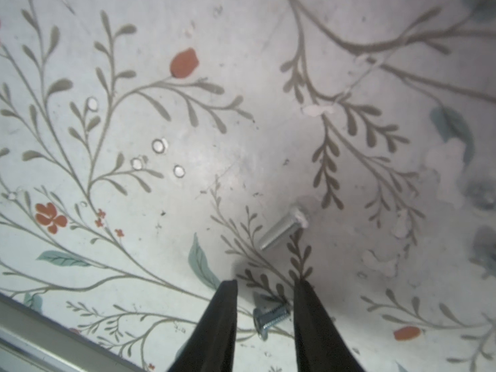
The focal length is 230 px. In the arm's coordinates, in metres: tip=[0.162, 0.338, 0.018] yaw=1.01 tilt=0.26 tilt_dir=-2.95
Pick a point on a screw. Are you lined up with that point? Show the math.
Screw: at (271, 318)
Where the gripper would land: (267, 285)
Gap right in the image: about 0.002 m
Gap up in the image: about -0.014 m
Image right, in the arm's axes = (cos(yaw), sin(yaw)) = (cos(1.01), sin(1.01)) = (0.532, 0.847)
Image up, in the arm's axes = (-sin(yaw), cos(yaw)) = (-0.847, 0.532)
Move = gap right * image right + gap up * image up = 0.002 * (0.532, 0.847) + (-0.014) * (-0.847, 0.532) = (0.013, -0.006) m
Target = tip + move = (0.162, 0.338) + (0.013, -0.006) = (0.175, 0.332) m
Distance to move = sqrt(0.013^2 + (-0.006)^2) = 0.014 m
Lined up (within 0.02 m)? 0.014 < 0.02, so yes
